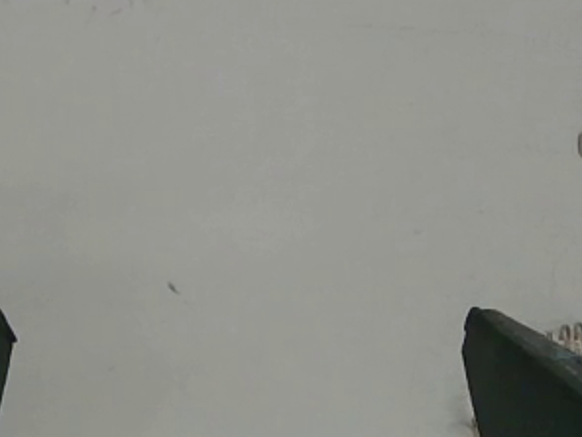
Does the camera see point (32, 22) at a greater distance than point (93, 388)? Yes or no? Yes
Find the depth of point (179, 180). Approx. 0.409 meters
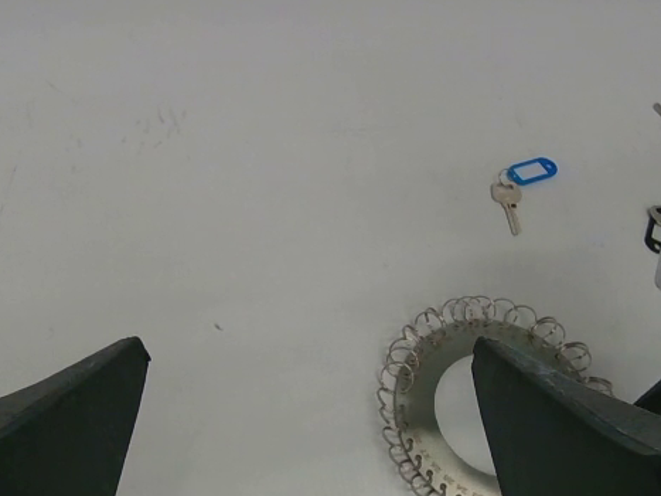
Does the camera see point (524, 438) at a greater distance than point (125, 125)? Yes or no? No
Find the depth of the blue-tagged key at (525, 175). Approx. 0.491 meters
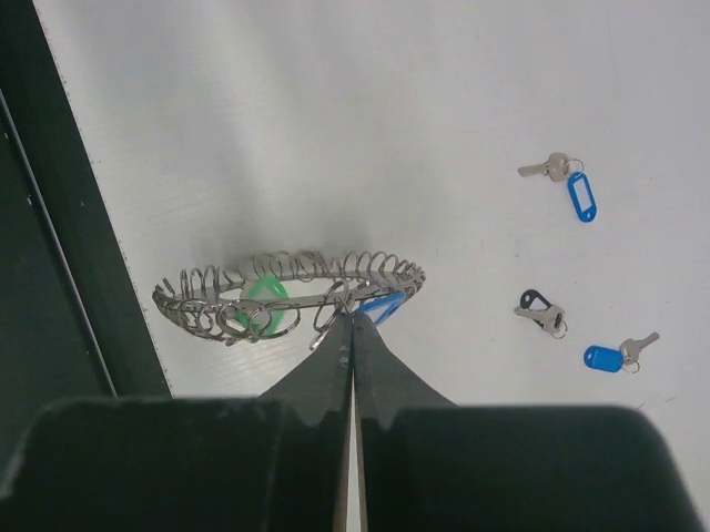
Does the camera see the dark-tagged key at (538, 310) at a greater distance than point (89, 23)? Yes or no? Yes
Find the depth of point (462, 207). Approx. 0.359 meters
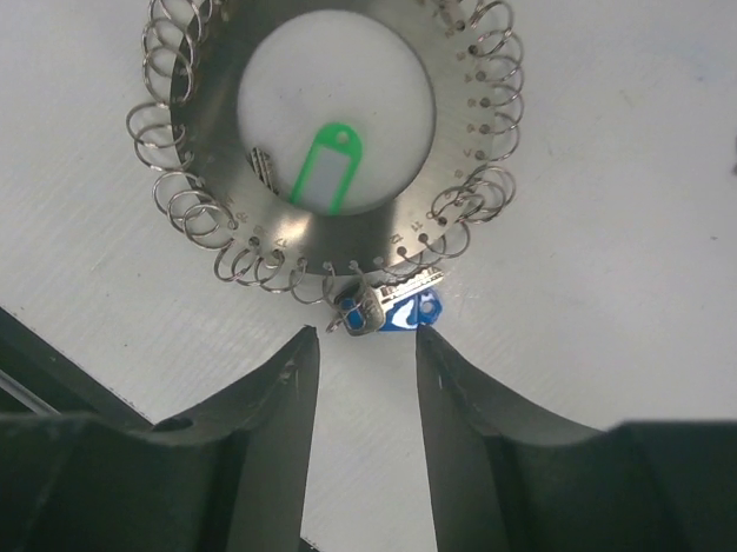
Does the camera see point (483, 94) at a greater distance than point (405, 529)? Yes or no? No
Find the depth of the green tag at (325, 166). Approx. 0.205 meters
